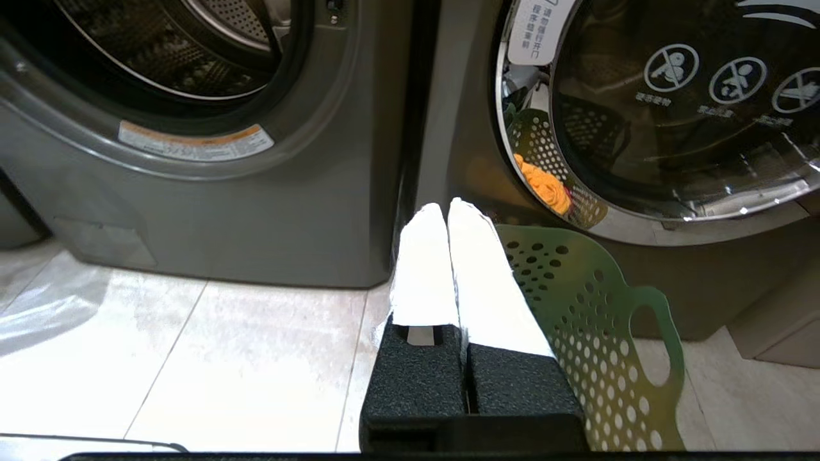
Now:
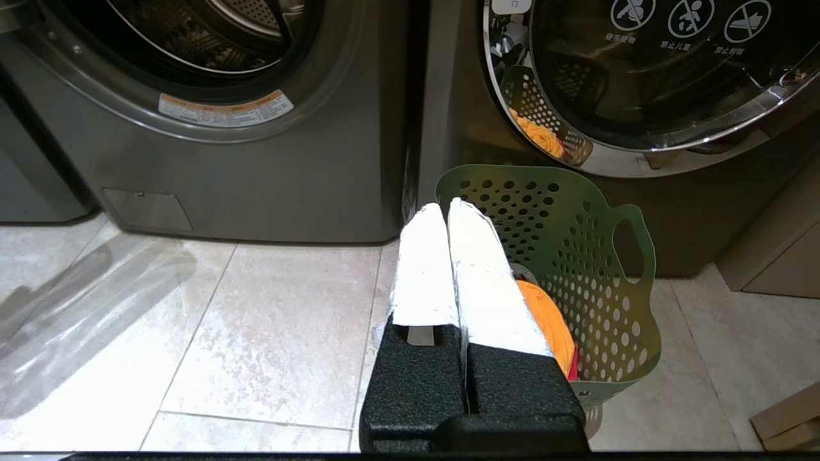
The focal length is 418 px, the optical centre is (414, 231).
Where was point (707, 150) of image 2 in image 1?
[736, 221]
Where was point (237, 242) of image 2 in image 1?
[208, 280]
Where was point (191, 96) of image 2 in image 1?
[156, 125]
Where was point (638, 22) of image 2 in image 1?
[675, 83]
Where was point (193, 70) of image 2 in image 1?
[162, 93]
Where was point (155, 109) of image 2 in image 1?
[113, 136]
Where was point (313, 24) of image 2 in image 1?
[299, 56]
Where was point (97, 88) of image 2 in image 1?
[45, 111]
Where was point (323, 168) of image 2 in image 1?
[305, 210]
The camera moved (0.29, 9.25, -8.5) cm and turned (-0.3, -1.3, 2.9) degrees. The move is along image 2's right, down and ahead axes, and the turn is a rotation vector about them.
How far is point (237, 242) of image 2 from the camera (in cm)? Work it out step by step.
Match in image 1: (208, 280)
Lens distortion: small
Corrected for the turn = (208, 280) rotated by (0.3, 1.3, -2.9) degrees = (222, 287)
Shift in y = 287 - 242 = 45 px
Pixels from centre = 287 - 231 = 56 px
Depth = (focal length · move down - pixels from centre · move ahead) / shift = (418 · 9.25 - 56 · (-8.5)) / 45 = (3866.5 - (-476)) / 45 = 4342.5 / 45 = 96.5 cm
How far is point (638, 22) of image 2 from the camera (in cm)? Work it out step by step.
Match in image 1: (675, 83)
Lens distortion: small
Corrected for the turn = (675, 83) rotated by (0.3, 1.3, -2.9) degrees = (681, 65)
Shift in x = 681 - 638 = 43 px
Pixels from centre = 681 - 414 = 267 px
Depth = (focal length · move right - pixels from centre · move ahead) / shift = (418 · 0.29 - 267 · (-8.5)) / 43 = (121.22 - (-2269.5)) / 43 = 2390.72 / 43 = 55.6 cm
